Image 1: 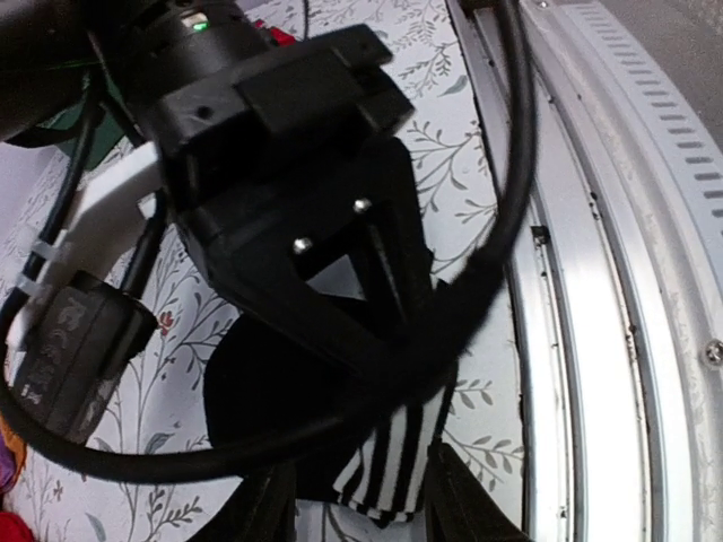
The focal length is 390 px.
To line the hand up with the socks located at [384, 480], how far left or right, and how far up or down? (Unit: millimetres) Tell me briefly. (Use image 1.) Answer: The offset is 8 millimeters right and 24 millimeters down.
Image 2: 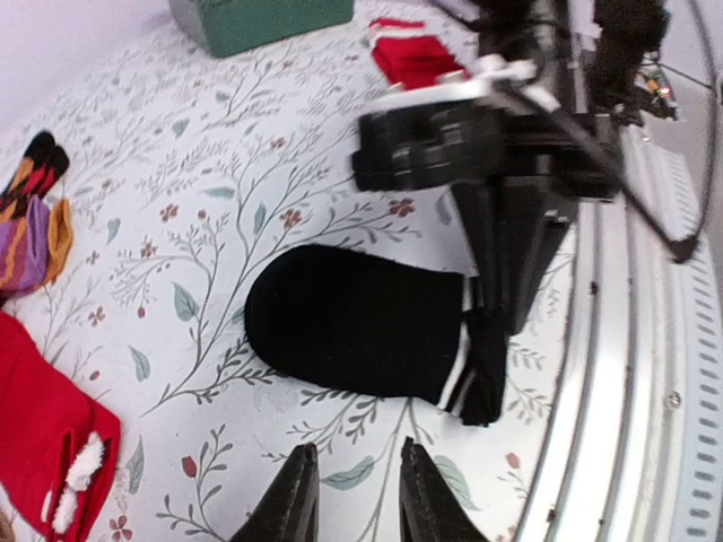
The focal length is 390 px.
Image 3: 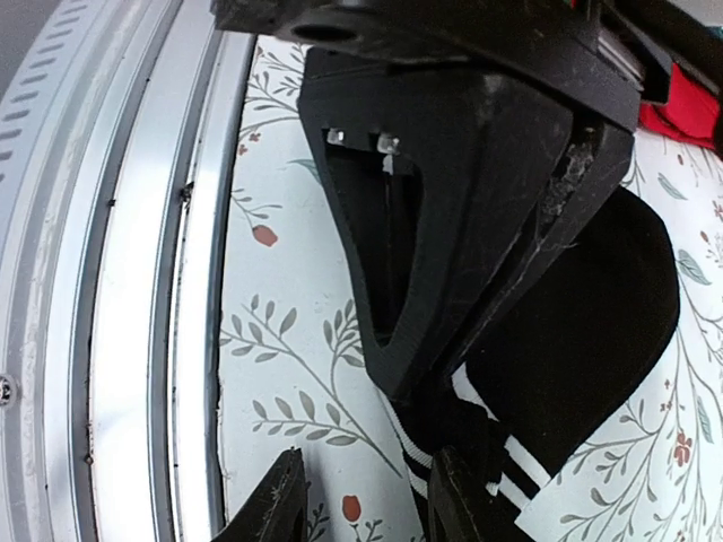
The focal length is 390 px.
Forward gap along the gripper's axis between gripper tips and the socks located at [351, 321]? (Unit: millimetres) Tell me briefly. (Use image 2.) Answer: 105 millimeters along the approach axis.
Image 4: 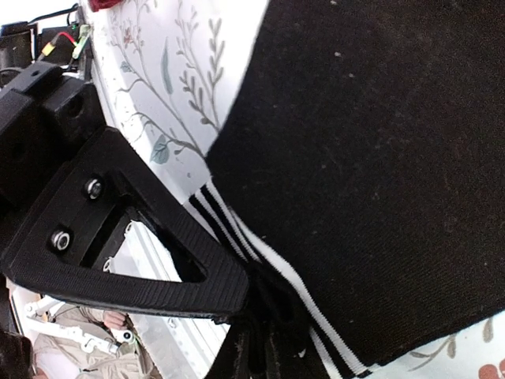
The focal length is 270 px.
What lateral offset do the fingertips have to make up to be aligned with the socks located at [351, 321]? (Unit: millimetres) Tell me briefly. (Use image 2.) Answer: Roughly 5 millimeters left.
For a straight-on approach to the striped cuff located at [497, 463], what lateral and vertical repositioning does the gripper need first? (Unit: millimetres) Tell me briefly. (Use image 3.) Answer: Translate 40 millimeters right and 12 millimeters down.
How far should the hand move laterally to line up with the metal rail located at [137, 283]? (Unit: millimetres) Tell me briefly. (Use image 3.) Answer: Something like 73 millimeters left.
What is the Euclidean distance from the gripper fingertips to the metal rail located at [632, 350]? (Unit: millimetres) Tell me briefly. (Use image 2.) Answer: Approximately 187 millimeters.
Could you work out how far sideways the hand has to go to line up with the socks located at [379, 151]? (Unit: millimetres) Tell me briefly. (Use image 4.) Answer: Looks like 24 millimeters right.
